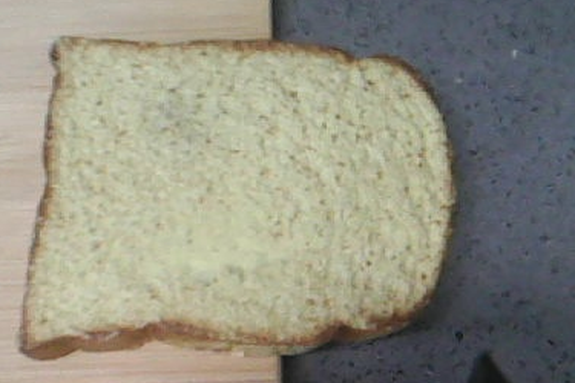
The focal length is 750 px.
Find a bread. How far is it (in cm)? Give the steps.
Position in the image: (250, 192)
Opposite edges: (44, 198), (452, 204)
Apparent span = √((452 − 44)² + (204 − 198)²) = 408 px
Real span ≈ 13.8 cm
Distance = focal length × real span / apparent span = 750 × 13.8 / 408 = 25.4 cm
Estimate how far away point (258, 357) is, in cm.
25.6
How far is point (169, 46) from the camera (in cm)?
27.5
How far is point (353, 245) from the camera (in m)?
0.249
